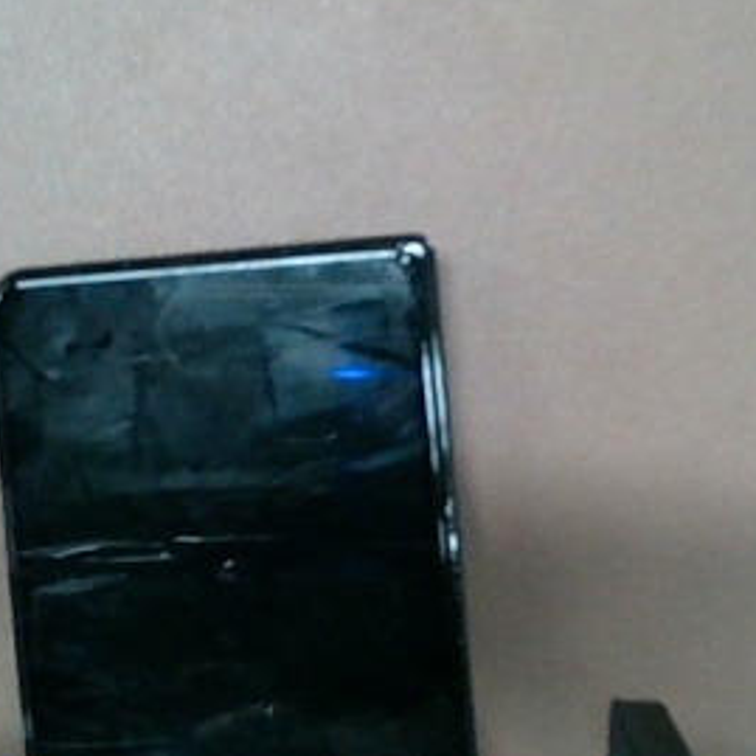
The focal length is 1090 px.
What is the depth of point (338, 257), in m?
0.17
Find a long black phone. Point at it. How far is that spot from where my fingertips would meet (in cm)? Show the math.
Where the fingertips would meet: at (298, 726), depth ≈ 16.4 cm
Long black phone: at (234, 552), depth ≈ 17.0 cm
Forward = object depth - fingertip depth = 17.0 - 16.4 = 0.6 cm
Right of the fingertips ≈ -1.0 cm
Down from the fingertips ≈ -2.5 cm
Straight-line distance = sqrt(forward^2 + right^2 + down^2) = sqrt(0.6^2 + (-1.0)^2 + (-2.5)^2) = 2.8 cm
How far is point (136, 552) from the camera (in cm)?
17.0
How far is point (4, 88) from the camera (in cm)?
17.8
